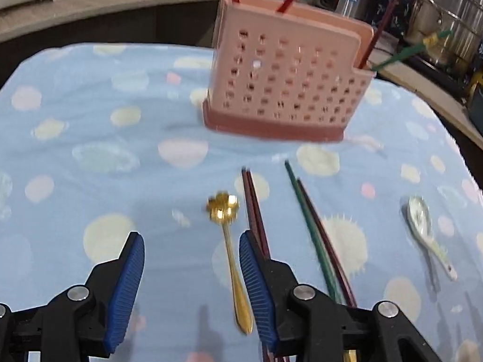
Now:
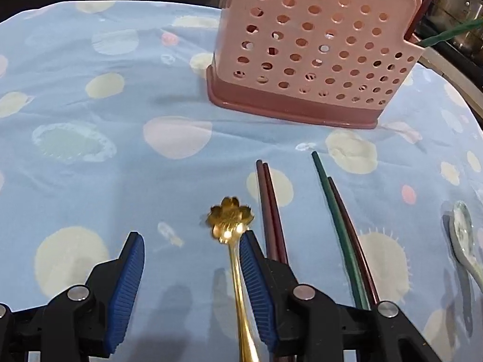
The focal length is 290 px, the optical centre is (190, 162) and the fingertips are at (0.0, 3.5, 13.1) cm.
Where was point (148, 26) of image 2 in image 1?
[155, 68]
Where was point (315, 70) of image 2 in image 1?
[284, 99]
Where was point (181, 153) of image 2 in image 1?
[186, 164]
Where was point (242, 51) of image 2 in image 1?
[228, 88]
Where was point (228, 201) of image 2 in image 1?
[221, 194]
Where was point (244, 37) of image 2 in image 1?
[229, 78]
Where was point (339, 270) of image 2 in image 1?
[307, 244]
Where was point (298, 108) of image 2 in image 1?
[273, 128]
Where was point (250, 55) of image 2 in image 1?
[234, 91]
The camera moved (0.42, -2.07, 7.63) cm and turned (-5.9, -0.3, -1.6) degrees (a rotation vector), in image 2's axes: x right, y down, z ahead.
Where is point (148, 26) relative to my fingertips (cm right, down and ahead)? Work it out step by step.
In image 1: (155, 68)
Lens distortion: too large to triangulate
Estimated depth ≈ 29.8 cm
Right of the camera ≈ -4.8 cm
Down from the camera ≈ -15.2 cm
From the fingertips = (right, down, depth) - fingertips = (-4.8, -15.2, 29.8) - (0.0, 3.5, 13.1) = (-4.8, -18.7, 16.7) cm
Between the fingers? no
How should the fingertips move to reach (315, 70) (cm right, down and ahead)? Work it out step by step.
In image 1: (284, 99)
Lens distortion: too large to triangulate
Estimated depth ≈ 20.8 cm
Right of the camera ≈ 10.0 cm
Down from the camera ≈ -7.4 cm
From the fingertips = (right, down, depth) - fingertips = (10.0, -7.4, 20.8) - (0.0, 3.5, 13.1) = (10.0, -10.9, 7.7) cm
Between the fingers? no
